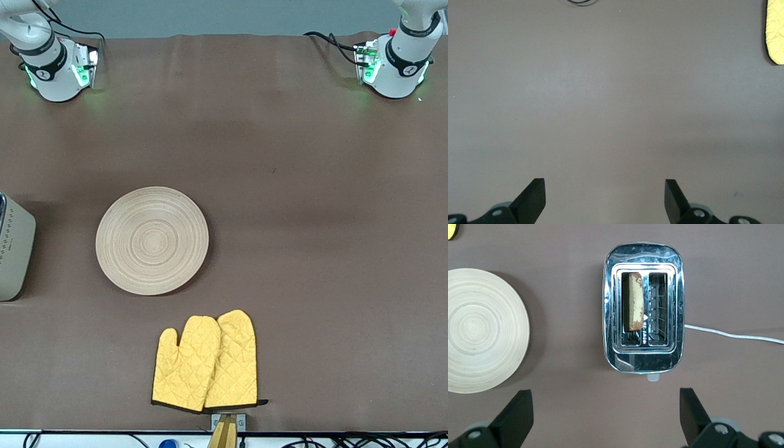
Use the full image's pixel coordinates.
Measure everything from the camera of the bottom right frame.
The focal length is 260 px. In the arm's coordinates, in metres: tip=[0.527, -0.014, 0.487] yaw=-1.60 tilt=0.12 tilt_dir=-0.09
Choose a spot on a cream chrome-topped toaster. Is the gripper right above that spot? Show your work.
Cream chrome-topped toaster: pixel (643, 307)
Where the gripper would land: (614, 333)
Error right in the picture ≈ 0.050 m
Error up in the picture ≈ 0.049 m
Picture right, in the arm's axes = (cos(yaw), sin(yaw)) = (cos(-1.60), sin(-1.60)) = (-0.029, -1.000)
Picture up, in the arm's axes = (-sin(yaw), cos(yaw)) = (1.000, -0.029)
Move = error right * picture right + error up * picture up = 0.050 * (-0.029, -1.000) + 0.049 * (1.000, -0.029) = (0.048, -0.051) m
Goal = tip + move = (0.527, -0.014) + (0.048, -0.051) = (0.575, -0.065) m
Length of the move = sqrt(0.048^2 + (-0.051)^2) = 0.070 m
Lined up (within 0.02 m)? 0.070 >= 0.02, so no
